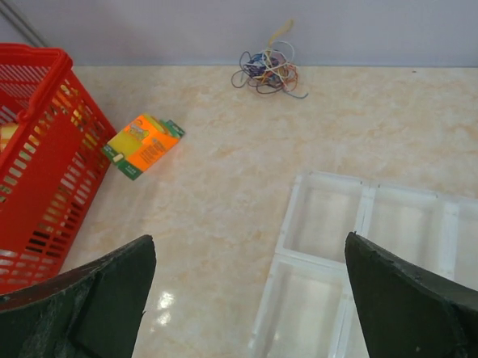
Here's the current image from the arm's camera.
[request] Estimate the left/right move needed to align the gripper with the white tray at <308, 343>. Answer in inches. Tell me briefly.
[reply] From here, 3.3 inches right.
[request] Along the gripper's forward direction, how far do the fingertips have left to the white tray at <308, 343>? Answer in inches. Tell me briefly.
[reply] 2.5 inches or so.
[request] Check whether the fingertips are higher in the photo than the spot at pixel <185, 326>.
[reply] Yes.
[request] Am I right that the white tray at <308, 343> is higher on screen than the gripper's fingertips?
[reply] No.
